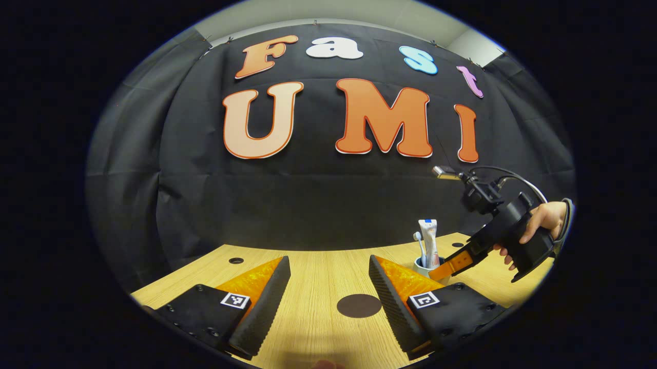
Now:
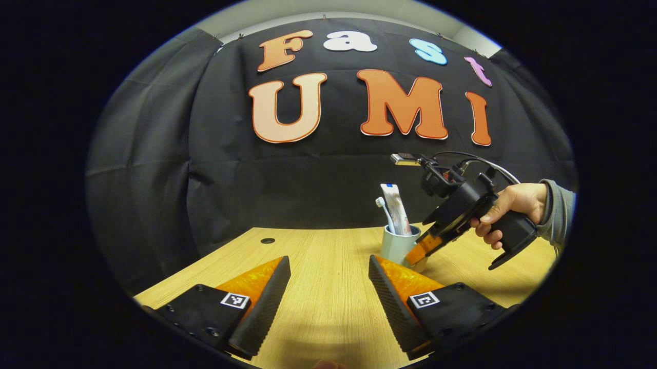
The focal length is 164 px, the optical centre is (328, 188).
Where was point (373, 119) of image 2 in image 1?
[350, 135]
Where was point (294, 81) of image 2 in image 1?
[269, 90]
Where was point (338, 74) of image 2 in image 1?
[316, 83]
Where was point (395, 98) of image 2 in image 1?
[377, 111]
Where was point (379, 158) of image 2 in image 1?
[353, 179]
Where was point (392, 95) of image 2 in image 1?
[373, 107]
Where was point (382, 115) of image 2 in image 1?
[360, 130]
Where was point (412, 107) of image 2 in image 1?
[395, 122]
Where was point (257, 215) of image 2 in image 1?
[226, 233]
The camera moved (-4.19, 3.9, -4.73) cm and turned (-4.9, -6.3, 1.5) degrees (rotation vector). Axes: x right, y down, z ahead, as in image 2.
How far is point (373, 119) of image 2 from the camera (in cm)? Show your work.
Match in image 1: (350, 135)
Lens distortion: too large to triangulate
Depth by eye ≈ 55.7 cm
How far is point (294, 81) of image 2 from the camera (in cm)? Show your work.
Match in image 1: (269, 90)
Lens distortion: too large to triangulate
Depth by eye ≈ 52.6 cm
